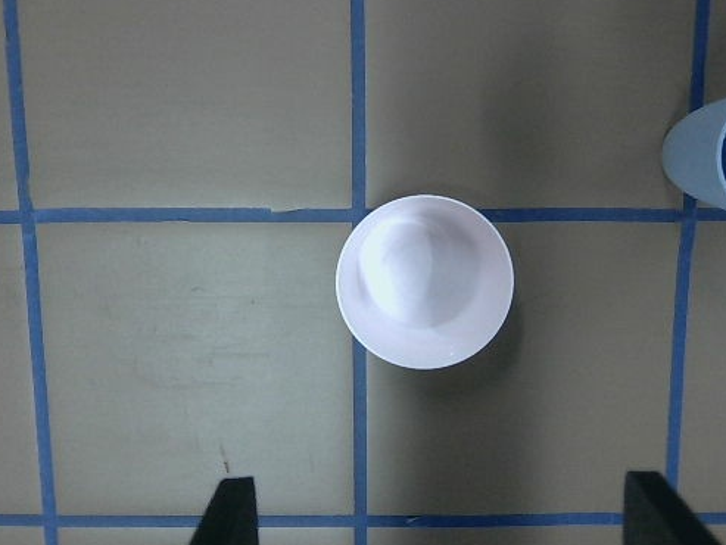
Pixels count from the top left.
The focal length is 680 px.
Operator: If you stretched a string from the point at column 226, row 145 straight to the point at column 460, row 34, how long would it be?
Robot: About 18.1 centimetres apart.
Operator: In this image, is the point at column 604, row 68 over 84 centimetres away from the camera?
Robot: nope
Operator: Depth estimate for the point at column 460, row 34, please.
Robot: Close to 46.6 centimetres.
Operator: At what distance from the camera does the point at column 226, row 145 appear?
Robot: The depth is 48.4 centimetres.
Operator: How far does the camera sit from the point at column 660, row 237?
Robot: It's 48.9 centimetres away.
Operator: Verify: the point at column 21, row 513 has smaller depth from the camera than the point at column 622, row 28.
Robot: nope
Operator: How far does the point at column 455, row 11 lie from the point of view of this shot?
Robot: Looks like 46.3 centimetres.
